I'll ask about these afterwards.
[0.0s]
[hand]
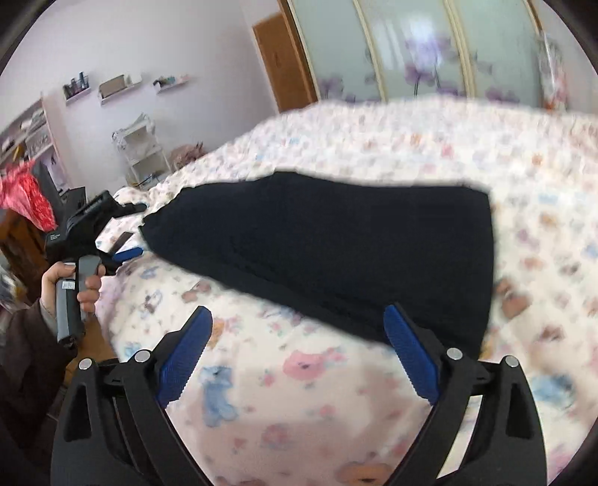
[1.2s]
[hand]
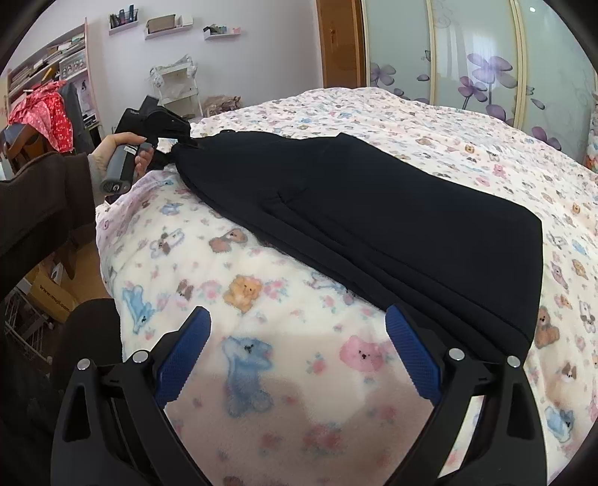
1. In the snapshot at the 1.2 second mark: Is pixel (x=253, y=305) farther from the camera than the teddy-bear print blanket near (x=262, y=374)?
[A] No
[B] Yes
B
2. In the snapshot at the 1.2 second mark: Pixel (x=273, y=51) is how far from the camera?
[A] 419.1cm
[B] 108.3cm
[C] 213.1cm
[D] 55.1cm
C
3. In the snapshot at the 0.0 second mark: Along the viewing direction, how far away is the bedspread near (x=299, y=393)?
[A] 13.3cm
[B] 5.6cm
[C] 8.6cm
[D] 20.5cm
A
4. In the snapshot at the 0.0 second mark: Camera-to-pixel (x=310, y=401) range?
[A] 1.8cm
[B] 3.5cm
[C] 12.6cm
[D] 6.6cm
C
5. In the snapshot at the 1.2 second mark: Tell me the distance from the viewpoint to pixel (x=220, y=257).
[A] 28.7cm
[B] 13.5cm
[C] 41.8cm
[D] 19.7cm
D
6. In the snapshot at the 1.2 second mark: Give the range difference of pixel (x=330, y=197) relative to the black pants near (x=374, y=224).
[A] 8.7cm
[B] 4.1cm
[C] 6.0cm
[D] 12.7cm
B
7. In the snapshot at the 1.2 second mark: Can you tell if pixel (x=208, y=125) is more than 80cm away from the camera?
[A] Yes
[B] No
B
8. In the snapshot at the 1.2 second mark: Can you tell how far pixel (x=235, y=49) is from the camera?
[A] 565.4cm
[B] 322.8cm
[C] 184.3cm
C
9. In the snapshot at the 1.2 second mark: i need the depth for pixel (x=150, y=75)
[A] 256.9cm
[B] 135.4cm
B
